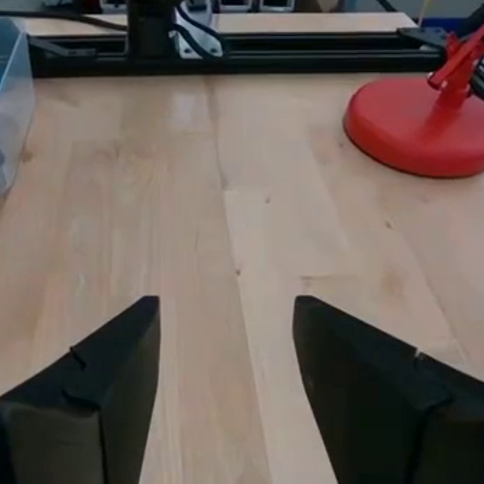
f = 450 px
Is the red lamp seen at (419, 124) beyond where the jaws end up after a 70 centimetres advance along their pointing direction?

No.

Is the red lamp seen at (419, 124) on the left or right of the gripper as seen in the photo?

Right for the red lamp seen at (419, 124).

